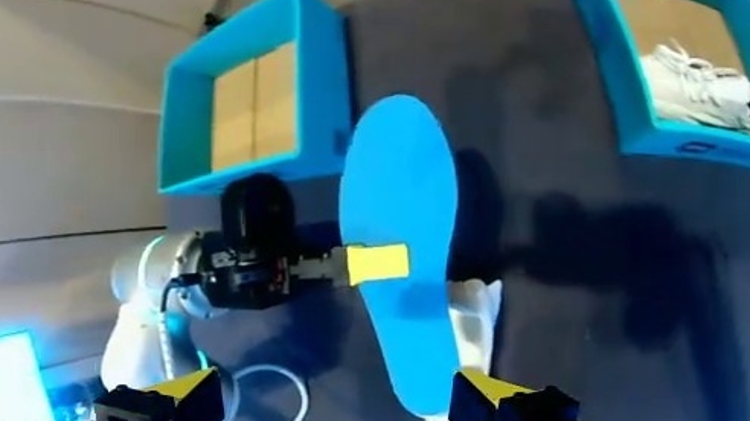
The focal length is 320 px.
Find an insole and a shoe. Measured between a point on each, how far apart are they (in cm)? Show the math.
Insole: at (400, 232), depth ≈ 21.9 cm
Shoe: at (468, 327), depth ≈ 36.4 cm
Offset in the image plane ≈ 15.5 cm
Depth offset = 36.4 − 21.9 = 14.5 cm
Straight-line distance = √(offset in the image plane² + depth offset²) = √(15.5² + 14.5²) = 21.2 cm
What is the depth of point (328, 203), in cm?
53.2
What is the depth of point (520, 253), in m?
0.39
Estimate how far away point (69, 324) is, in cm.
133.3
